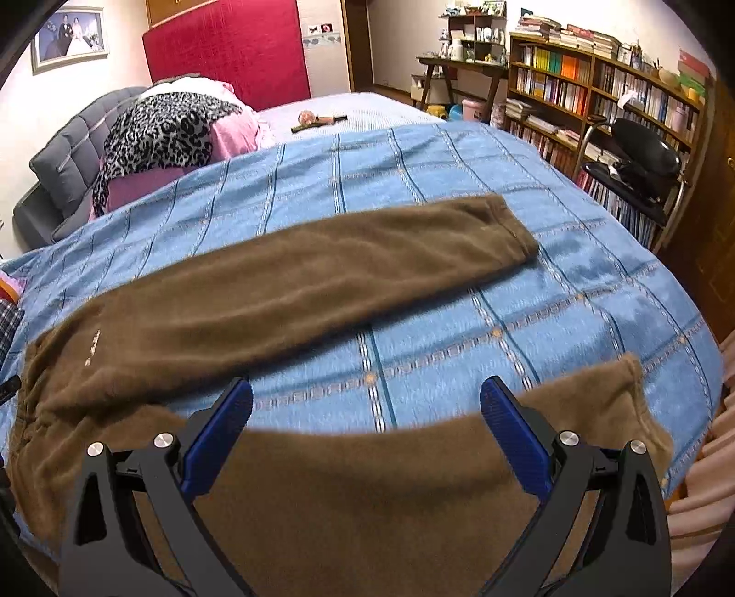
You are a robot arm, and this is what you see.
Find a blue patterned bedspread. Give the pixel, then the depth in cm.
(460, 184), 46 centimetres
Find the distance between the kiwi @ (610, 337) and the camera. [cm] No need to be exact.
No kiwi in view
